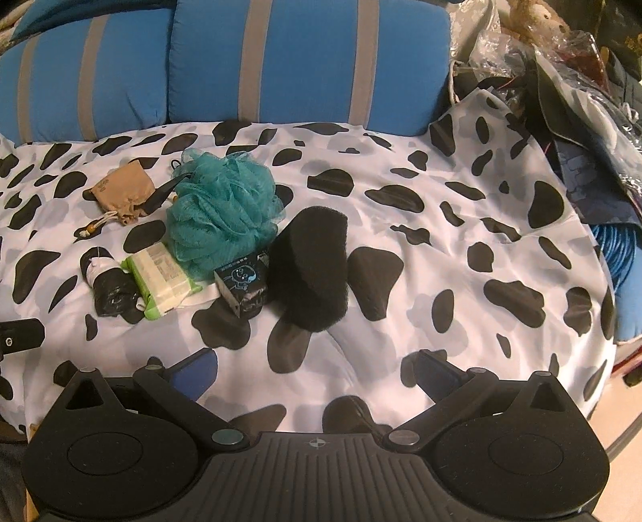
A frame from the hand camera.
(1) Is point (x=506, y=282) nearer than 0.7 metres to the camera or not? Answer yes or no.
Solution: yes
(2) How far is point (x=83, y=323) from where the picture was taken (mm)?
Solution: 240 millimetres
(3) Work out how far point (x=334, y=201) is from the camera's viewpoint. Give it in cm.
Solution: 39.9 centimetres
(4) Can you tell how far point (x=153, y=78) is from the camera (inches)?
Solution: 17.9 inches
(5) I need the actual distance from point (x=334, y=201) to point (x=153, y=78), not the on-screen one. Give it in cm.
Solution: 48.6 centimetres
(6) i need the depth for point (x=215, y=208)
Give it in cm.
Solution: 26.0 centimetres
